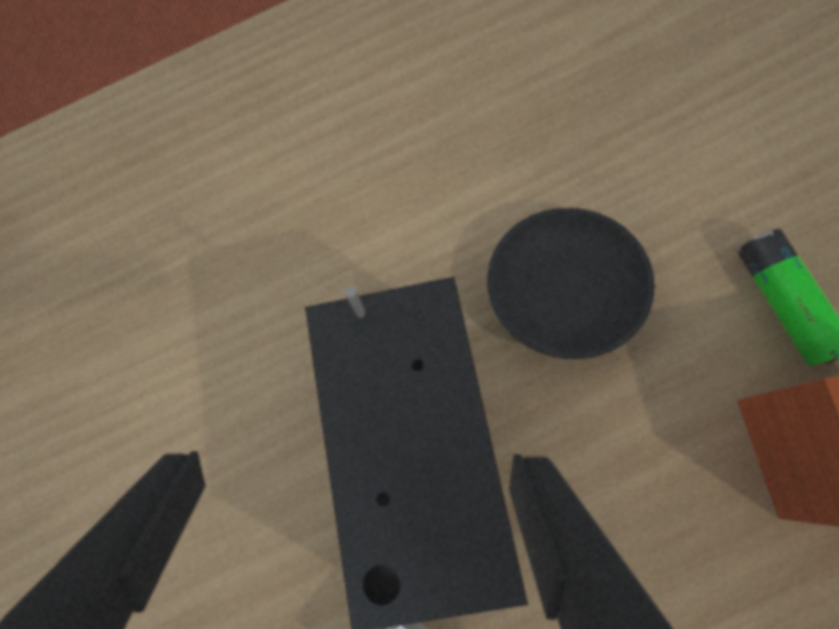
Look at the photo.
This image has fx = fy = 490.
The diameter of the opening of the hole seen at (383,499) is 0.6 cm.
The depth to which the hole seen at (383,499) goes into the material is 0.8 cm.
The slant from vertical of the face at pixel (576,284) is 90 deg.
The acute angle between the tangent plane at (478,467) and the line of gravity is 90 deg.
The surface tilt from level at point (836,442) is 90 deg.
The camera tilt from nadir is 18 deg.
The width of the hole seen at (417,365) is 0.5 cm.
